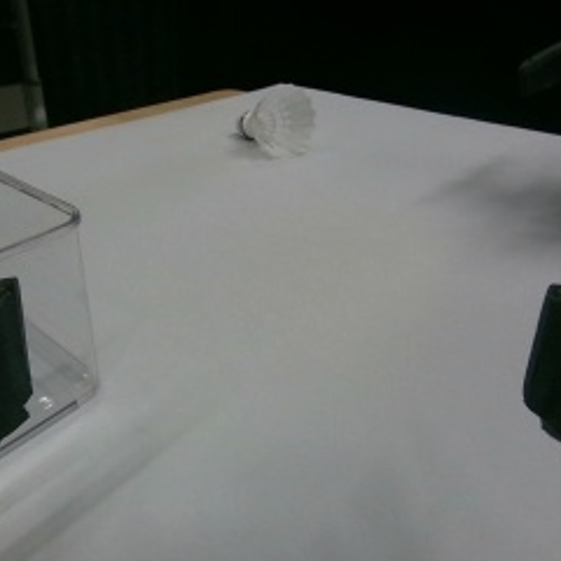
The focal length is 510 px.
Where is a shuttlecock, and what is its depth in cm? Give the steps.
Location: (279, 118)
Opposite edges: (239, 120), (314, 120)
Span in the image = 314 − 239 = 75 px
Real span ≈ 7.0 cm
Distance from the camera = focal length × real span ÷ span in the image = 510 × 7.0 ÷ 75 = 47.6 cm
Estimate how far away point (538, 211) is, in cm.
38.2
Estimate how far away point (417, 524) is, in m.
0.165
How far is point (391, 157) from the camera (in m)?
0.471
